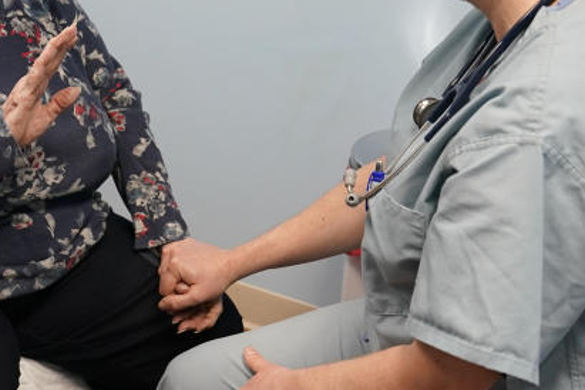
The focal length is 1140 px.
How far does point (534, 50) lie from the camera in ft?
3.66

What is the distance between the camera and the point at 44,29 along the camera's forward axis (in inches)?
64.4

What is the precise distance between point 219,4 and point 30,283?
0.91 metres

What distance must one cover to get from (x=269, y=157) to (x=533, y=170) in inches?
51.4

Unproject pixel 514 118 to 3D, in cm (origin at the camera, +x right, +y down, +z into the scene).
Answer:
(20, -7, 107)

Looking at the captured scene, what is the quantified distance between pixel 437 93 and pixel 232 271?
0.42 metres

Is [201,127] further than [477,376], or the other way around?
[201,127]

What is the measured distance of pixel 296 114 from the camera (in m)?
2.26

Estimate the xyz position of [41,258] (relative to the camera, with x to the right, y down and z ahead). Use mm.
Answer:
(-341, 87, 1529)

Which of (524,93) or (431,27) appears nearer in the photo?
(524,93)

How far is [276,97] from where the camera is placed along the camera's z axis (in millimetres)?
2266

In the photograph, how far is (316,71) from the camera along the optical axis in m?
2.21

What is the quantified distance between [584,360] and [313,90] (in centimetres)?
116

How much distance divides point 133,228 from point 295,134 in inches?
24.4

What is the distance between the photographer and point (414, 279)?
3.97ft

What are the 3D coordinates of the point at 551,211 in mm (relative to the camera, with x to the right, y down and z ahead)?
(234, 14, 1063)

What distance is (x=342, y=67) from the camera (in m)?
2.18

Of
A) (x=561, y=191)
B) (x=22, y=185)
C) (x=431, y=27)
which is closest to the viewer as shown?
(x=561, y=191)

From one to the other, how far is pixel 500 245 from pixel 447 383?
0.16 metres

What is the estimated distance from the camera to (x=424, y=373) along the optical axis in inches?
44.4

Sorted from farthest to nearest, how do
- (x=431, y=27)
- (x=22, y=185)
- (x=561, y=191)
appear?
(x=431, y=27)
(x=22, y=185)
(x=561, y=191)

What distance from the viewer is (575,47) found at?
1.10m

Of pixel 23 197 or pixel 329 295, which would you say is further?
pixel 329 295
